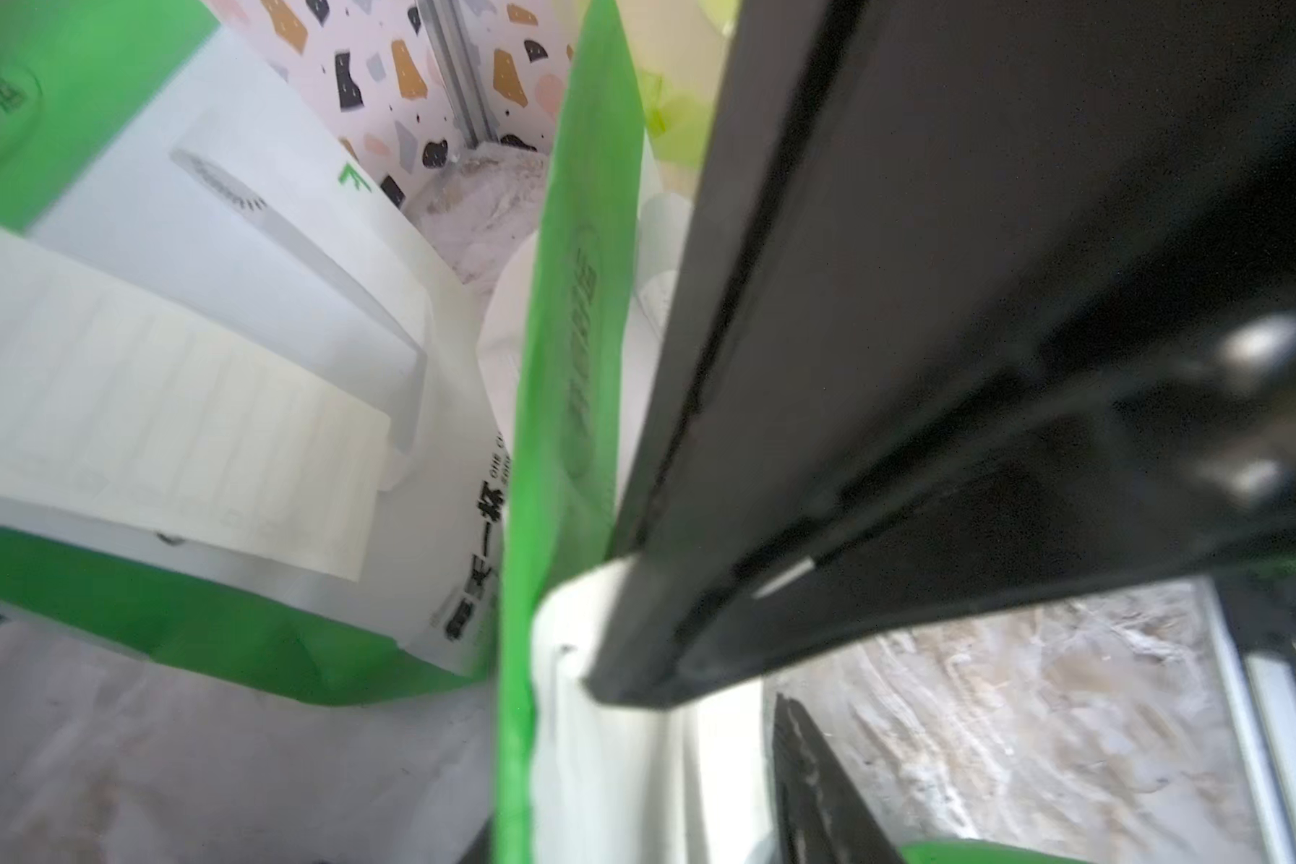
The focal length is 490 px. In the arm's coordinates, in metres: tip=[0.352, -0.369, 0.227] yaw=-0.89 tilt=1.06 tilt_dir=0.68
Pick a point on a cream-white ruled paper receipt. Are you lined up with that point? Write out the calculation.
Cream-white ruled paper receipt: at (166, 428)
Spot straight below the gripper: (685, 773)
Error right in the picture: about -0.150 m
Error up in the picture: about 0.071 m
Picture right, in the arm's axes = (cos(yaw), sin(yaw)) = (cos(-0.89), sin(-0.89)) = (0.629, -0.777)
Picture up, in the arm's axes = (-sin(yaw), cos(yaw)) = (0.777, 0.629)
Move = error right * picture right + error up * picture up = -0.150 * (0.629, -0.777) + 0.071 * (0.777, 0.629) = (-0.039, 0.161) m
Target = tip + move = (0.352, -0.369) + (-0.039, 0.161) = (0.313, -0.208) m
Distance to move = sqrt((-0.039)^2 + 0.161^2) = 0.166 m
Lined up (within 0.02 m)? 0.166 >= 0.02, so no
